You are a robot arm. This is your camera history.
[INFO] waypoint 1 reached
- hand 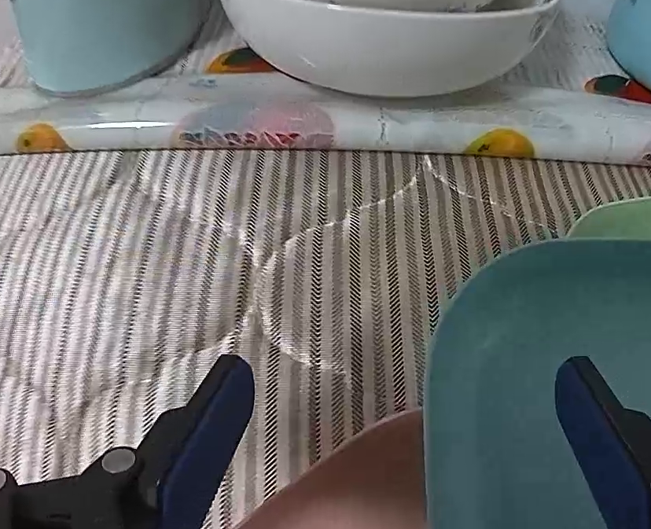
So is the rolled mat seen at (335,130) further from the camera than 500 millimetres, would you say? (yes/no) No
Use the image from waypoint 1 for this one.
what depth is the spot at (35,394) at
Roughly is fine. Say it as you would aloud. One hundred seventy-four millimetres
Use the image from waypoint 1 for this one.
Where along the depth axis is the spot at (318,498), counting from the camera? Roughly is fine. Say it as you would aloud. One hundred thirty-six millimetres
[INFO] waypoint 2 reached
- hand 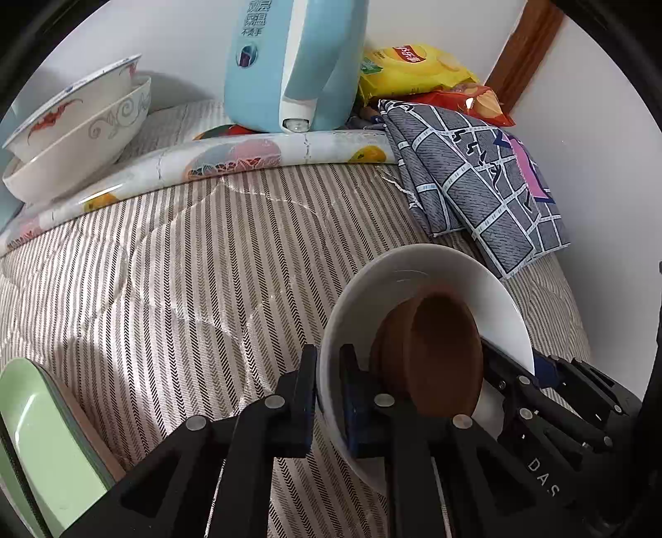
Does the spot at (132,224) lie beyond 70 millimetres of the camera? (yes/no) Yes
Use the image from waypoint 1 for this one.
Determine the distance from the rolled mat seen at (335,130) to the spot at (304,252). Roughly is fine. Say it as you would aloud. Sixty-two millimetres
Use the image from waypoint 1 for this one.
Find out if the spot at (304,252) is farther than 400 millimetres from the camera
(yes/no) No
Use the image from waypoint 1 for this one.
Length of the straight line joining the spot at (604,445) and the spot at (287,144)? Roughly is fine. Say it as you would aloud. One hundred ninety-one millimetres
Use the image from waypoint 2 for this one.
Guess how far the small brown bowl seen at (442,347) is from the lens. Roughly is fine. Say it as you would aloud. One hundred twenty-five millimetres
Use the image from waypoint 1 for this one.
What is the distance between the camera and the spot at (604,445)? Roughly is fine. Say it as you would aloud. Seventy-seven millimetres
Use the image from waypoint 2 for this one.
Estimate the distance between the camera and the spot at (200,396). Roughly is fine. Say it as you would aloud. One hundred twenty millimetres
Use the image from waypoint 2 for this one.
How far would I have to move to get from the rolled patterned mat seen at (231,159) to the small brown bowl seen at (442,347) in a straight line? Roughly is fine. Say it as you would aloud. One hundred ninety-seven millimetres
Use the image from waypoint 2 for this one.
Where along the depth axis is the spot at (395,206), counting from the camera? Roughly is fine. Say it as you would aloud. Two hundred thirteen millimetres
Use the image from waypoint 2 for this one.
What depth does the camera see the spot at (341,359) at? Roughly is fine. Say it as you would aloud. One hundred millimetres
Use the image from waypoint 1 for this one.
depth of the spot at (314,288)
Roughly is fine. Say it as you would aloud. Two hundred millimetres
